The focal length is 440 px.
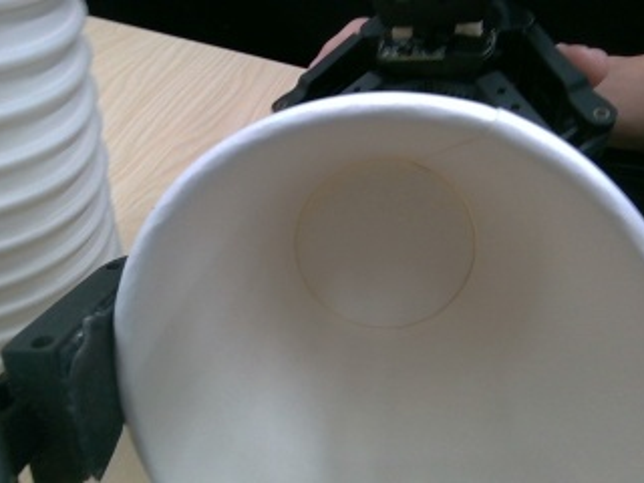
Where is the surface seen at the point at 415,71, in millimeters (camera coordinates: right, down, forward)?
(40, -74, 191)

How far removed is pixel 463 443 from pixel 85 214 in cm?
12.9

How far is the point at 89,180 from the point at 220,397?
0.306 ft

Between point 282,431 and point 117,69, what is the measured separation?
0.463 meters

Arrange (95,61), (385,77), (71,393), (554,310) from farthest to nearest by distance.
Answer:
(95,61), (385,77), (554,310), (71,393)

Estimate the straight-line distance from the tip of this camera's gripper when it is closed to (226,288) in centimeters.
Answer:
3.7

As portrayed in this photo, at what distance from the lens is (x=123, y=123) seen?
37.1cm

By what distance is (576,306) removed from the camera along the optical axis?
7.4 centimetres

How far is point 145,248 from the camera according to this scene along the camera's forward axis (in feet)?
0.208

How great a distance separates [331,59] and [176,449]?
0.177 meters

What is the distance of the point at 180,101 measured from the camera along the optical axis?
0.415 meters

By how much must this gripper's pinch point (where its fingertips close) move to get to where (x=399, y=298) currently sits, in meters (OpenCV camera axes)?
(0.015, 0.008, 0.009)

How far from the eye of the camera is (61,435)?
0.061 metres

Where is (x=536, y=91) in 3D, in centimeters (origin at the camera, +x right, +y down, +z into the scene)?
(8.7, -6.1, 17.9)

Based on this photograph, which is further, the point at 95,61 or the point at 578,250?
the point at 95,61

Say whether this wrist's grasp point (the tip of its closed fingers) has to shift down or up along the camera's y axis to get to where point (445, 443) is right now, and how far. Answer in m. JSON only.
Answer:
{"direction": "down", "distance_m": 0.033}

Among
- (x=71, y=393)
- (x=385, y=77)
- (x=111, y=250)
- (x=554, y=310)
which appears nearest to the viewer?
(x=71, y=393)

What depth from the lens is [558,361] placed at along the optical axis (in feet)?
0.258

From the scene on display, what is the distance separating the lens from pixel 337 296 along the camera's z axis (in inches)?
4.97

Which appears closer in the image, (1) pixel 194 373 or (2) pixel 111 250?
(1) pixel 194 373

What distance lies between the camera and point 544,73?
175 mm

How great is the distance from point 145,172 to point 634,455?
0.329 m

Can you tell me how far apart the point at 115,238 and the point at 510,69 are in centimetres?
18.0

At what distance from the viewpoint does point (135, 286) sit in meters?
0.066

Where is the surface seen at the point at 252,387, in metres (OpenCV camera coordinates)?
(-0.014, 0.030, 0.090)

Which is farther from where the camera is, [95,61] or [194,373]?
[95,61]

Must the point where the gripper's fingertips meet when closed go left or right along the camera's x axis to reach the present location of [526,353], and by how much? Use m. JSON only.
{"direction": "right", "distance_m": 0.033}
